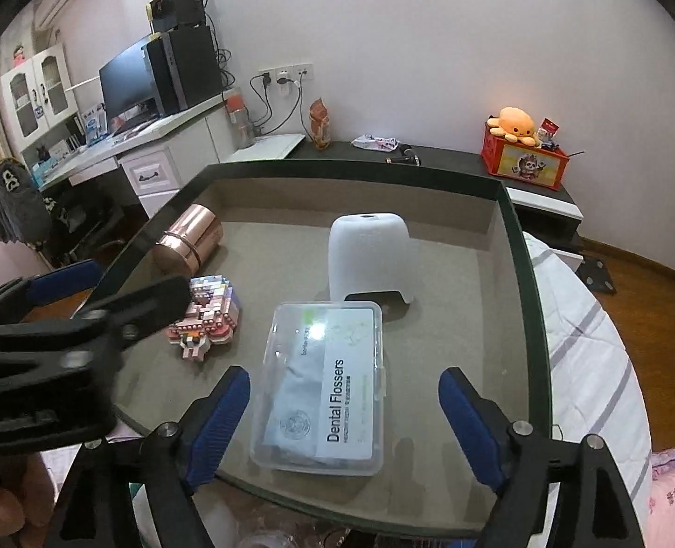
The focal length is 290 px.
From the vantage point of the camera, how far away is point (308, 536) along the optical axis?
99 millimetres

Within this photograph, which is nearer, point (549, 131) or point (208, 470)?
point (208, 470)

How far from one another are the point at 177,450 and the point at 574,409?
0.209 meters

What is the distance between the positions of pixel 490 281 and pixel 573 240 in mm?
1063

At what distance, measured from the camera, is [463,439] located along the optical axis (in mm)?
79

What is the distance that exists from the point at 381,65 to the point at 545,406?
1245 millimetres

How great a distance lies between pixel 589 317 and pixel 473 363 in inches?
4.82

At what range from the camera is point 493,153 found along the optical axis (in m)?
0.912

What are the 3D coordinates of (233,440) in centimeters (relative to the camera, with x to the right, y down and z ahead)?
(-5.9, 9.3, 13.5)

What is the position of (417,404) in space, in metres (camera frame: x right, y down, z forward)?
(0.044, 0.072, 0.143)

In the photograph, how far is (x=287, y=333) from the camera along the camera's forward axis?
146mm

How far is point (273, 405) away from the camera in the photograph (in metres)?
0.121

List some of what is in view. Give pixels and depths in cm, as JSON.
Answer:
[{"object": "grey felt tray", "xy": [516, 220], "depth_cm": 16.3}, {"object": "white plastic housing", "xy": [372, 256], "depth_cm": 17.5}, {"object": "striped bed sheet", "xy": [586, 350], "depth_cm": 14.6}, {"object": "copper tin", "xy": [187, 245], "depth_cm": 20.6}, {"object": "pink block model", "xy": [207, 319], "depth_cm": 16.7}]

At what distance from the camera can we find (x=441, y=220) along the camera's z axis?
23.9 cm

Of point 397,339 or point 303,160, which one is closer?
point 397,339

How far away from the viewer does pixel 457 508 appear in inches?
3.88

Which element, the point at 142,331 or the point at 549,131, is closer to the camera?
the point at 142,331

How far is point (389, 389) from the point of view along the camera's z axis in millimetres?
151
